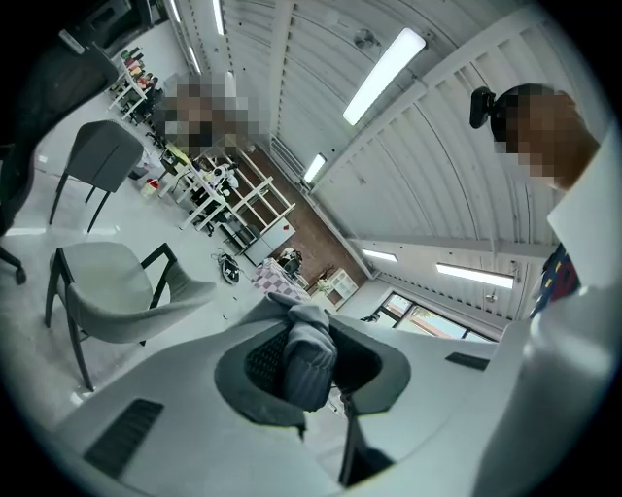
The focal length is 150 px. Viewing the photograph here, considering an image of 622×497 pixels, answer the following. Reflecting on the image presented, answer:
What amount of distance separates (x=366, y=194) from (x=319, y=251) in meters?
2.743

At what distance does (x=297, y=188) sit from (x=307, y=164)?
1.037 m

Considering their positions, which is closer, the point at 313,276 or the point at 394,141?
the point at 394,141

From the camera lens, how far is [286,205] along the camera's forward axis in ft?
14.095

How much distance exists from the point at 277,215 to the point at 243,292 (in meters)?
2.481

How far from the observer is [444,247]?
6.074ft

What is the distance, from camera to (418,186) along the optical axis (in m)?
1.790

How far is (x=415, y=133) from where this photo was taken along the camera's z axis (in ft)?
4.125

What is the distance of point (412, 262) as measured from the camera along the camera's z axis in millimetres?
3286

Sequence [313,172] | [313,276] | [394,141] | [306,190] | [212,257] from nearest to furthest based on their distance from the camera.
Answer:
1. [394,141]
2. [212,257]
3. [313,172]
4. [306,190]
5. [313,276]

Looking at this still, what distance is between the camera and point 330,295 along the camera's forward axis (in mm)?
5239

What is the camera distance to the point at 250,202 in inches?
169.55

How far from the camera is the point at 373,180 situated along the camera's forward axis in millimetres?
2458

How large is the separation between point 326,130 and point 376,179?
1334mm

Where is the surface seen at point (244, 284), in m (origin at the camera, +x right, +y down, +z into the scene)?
(-1.245, 0.734, 2.570)

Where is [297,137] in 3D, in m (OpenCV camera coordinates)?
(-0.319, -2.692, 3.136)

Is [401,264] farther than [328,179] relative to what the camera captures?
Yes

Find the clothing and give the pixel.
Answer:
[309,381]
